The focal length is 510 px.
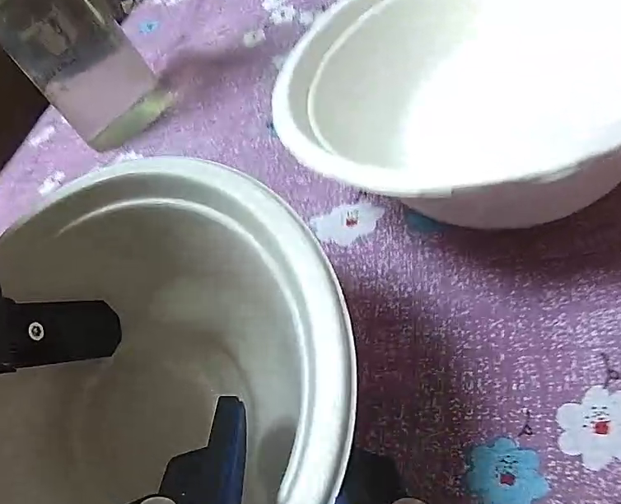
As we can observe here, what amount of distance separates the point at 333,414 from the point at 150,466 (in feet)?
0.269

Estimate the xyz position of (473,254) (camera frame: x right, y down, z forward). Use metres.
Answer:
(0.053, 0.001, 0.160)

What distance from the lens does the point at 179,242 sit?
141 millimetres

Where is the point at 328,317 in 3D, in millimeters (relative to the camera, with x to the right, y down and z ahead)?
(4, 13, 100)

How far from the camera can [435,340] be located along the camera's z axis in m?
0.149

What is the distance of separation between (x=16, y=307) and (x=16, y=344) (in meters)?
0.010

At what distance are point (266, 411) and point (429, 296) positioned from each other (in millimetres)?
65

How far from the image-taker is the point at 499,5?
0.183m

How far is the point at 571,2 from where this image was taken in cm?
16.0

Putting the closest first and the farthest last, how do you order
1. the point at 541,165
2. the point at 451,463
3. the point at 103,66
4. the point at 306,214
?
the point at 541,165 → the point at 451,463 → the point at 306,214 → the point at 103,66

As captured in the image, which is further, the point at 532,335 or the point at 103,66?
the point at 103,66

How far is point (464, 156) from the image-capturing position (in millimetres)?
180

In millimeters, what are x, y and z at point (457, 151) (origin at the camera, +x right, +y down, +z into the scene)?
(55, -38, 182)

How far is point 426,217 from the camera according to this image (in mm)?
175

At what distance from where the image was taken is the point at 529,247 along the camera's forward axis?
0.502ft

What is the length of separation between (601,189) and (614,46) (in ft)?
0.207

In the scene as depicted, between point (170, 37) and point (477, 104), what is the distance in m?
0.285

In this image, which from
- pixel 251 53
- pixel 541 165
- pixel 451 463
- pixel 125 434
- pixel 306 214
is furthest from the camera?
pixel 251 53

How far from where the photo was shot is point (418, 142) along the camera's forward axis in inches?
7.51

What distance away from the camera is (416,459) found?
0.427 ft

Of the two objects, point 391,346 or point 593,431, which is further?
point 391,346

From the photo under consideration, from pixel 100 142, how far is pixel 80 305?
197 millimetres

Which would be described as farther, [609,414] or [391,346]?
[391,346]
